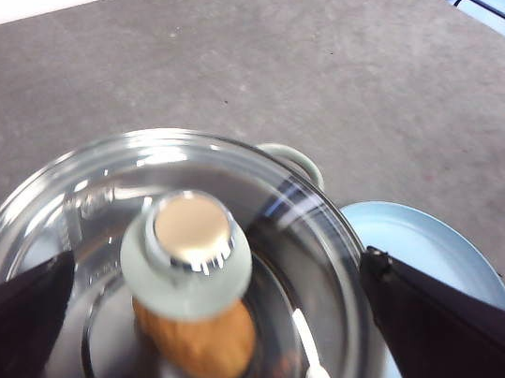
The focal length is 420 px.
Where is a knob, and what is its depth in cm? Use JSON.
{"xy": [185, 254], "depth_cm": 20.8}
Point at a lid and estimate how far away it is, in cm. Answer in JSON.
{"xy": [167, 261], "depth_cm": 21.0}
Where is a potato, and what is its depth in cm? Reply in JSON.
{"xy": [199, 345], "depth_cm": 27.2}
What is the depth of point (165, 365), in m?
0.317
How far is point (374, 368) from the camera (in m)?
0.245
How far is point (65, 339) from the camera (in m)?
0.310
